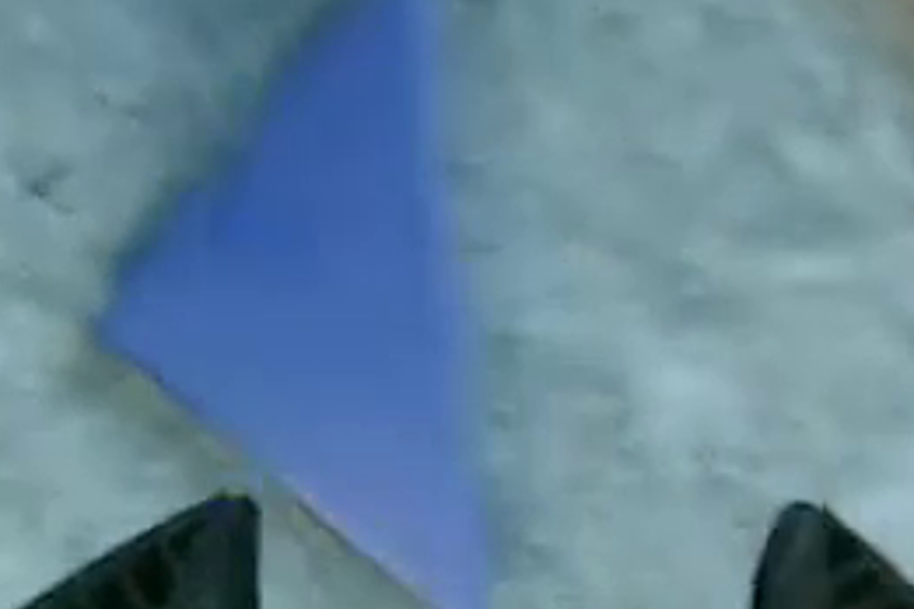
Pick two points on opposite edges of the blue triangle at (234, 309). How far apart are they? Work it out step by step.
Actual size ≈ 3.6 cm
Edges: (96, 325), (465, 284)
Apparent size = √((465 - 96)² + (325 - 284)²) = 371 px
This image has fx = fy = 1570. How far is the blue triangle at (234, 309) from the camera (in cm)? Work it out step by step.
Depth = focal length × actual size / apparent size = 1570 × 3.6 / 371 = 15.2 cm
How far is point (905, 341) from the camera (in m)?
0.153
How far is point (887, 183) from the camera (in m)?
0.150
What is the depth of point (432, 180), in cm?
14.6
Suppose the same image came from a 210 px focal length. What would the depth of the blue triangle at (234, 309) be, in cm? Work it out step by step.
Depth = focal length × actual size / apparent size = 210 × 3.6 / 371 = 2.0 cm
